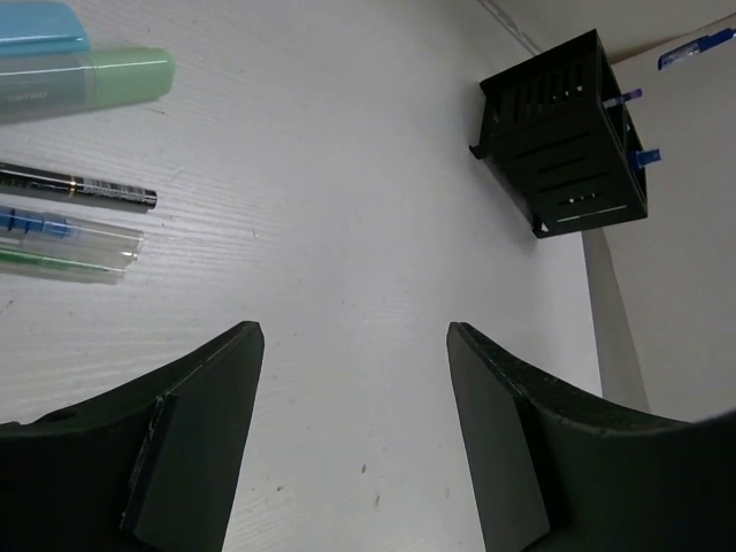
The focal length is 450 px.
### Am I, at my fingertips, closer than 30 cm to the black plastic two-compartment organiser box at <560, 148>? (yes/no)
no

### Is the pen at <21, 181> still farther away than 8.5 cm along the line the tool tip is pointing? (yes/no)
no

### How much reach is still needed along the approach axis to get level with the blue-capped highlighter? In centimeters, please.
Still 11.1 cm.

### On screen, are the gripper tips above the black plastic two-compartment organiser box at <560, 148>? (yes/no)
No.

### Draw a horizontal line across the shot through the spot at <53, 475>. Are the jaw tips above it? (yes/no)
Yes.

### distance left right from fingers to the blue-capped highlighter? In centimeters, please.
12.9 cm to the left to line up with the blue-capped highlighter.

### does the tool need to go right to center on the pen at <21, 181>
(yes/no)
no

